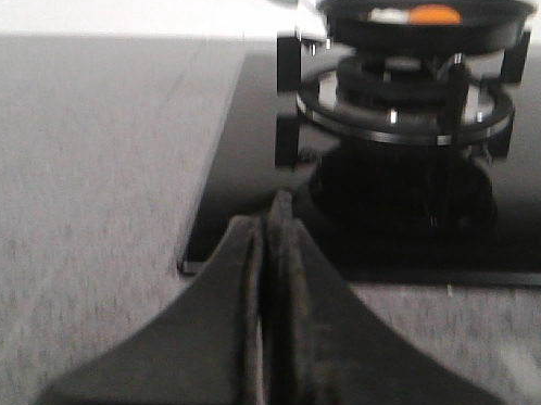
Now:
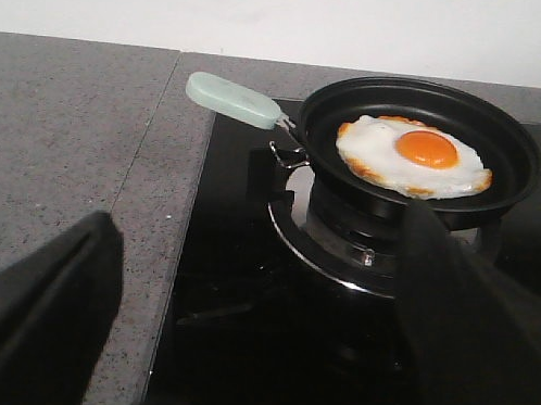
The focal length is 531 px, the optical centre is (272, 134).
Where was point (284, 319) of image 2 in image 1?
[320, 158]
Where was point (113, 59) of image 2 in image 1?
[147, 42]
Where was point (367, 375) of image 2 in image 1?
[401, 181]
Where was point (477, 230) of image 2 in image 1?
[492, 101]
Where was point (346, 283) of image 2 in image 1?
[374, 132]
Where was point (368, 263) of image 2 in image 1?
[393, 119]
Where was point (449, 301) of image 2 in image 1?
on the gripper
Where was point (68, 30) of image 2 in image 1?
[106, 26]
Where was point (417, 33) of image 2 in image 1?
out of view
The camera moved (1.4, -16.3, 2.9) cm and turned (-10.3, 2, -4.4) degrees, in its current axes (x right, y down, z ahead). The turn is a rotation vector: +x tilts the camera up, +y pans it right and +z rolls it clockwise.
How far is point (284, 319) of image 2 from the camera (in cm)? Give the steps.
In image 1: (320, 158)
Lens distortion: small
With the camera's turn undone = (320, 158) rotated by (10.3, -2, 4.4) degrees = (303, 65)
Disparity in y = 65 − 319 = -254 px
Pixels from centre = 65 − 134 = -69 px
Depth = (focal length × move down − pixels from centre × move ahead) ÷ disparity = (531 × (-16.3) − (-69) × 2.9) ÷ (-254) = (-8655.3 − (-200.1)) ÷ (-254) = -8455.2 ÷ (-254) = 33.3 cm
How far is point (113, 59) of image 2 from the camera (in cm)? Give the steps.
In image 1: (147, 42)
Lens distortion: small
With the camera's turn undone = (147, 42) rotated by (10.3, -2, 4.4) degrees = (132, -73)
Disparity in y = -73 − 59 = -132 px
Pixels from centre = -73 − 134 = -207 px
Depth = (focal length × move down − pixels from centre × move ahead) ÷ disparity = (531 × (-16.3) − (-207) × 2.9) ÷ (-132) = (-8655.3 − (-600.3)) ÷ (-132) = -8055 ÷ (-132) = 61.0 cm
